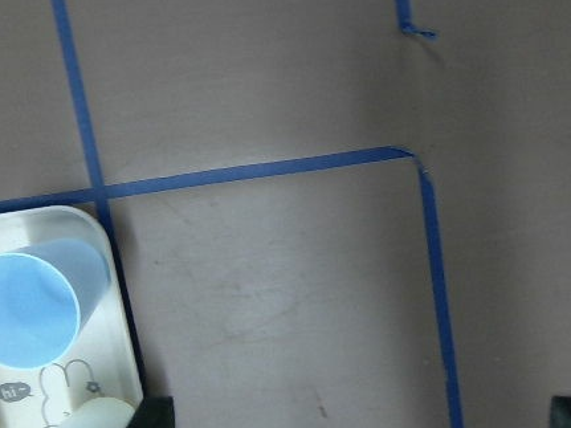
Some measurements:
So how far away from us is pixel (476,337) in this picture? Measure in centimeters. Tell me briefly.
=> Maybe 46.8 cm.
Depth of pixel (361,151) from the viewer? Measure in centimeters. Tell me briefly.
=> Its depth is about 44.5 cm.
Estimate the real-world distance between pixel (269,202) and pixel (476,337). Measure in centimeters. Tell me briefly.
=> Around 18.9 cm, point to point.
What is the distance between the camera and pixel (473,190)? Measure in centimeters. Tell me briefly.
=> Approximately 44.5 cm.
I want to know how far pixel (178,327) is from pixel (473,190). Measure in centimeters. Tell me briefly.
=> About 24.7 cm, straight-line.
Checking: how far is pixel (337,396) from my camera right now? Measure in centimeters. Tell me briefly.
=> Pixel (337,396) sits about 48.4 cm away.
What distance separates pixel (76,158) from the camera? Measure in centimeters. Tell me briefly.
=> I'd estimate 46.0 cm.
